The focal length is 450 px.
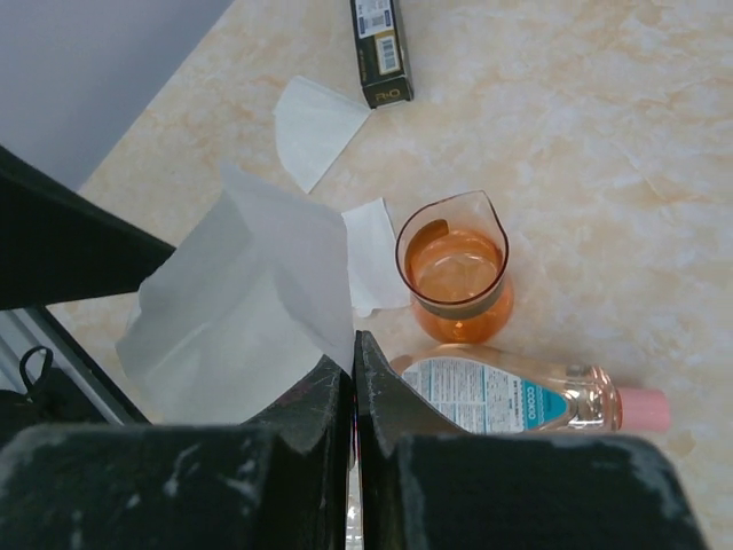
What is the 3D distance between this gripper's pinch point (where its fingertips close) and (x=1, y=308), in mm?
134

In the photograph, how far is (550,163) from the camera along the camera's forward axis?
0.42m

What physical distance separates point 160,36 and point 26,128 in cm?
20.8

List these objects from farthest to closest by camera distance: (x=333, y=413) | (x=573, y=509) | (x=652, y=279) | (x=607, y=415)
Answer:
1. (x=652, y=279)
2. (x=607, y=415)
3. (x=333, y=413)
4. (x=573, y=509)

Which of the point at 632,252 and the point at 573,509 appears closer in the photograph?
the point at 573,509

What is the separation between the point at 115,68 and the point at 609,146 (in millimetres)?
596

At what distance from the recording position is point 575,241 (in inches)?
15.56

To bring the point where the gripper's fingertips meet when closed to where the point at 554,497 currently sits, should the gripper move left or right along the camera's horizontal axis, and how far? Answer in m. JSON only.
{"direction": "right", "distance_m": 0.017}

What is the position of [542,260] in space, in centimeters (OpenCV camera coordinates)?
(15.6, -1.6, 39.7)

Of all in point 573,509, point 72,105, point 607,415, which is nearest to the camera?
point 573,509

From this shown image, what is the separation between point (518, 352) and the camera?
0.38 m

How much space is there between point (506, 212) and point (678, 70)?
209mm

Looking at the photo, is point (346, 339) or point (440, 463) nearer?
point (440, 463)

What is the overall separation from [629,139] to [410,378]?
29.8cm

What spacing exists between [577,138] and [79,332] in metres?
0.56

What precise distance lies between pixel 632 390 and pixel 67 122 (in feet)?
2.26

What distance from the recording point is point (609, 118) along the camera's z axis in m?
0.42

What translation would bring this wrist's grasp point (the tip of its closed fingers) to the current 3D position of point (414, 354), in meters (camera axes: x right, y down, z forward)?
(0.044, 0.043, 0.228)

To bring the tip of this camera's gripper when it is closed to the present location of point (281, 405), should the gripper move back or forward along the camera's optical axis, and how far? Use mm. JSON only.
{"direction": "back", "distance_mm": 63}

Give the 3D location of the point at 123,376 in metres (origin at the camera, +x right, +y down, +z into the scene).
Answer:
(-0.259, 0.104, 0.473)

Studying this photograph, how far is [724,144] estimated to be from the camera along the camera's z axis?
386 mm

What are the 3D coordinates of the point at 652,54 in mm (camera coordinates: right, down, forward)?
(274, -215, 425)

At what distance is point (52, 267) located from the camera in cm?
16.2

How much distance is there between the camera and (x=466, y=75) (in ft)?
1.54

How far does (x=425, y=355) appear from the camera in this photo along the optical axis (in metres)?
0.36

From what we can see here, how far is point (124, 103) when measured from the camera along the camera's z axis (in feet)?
2.00
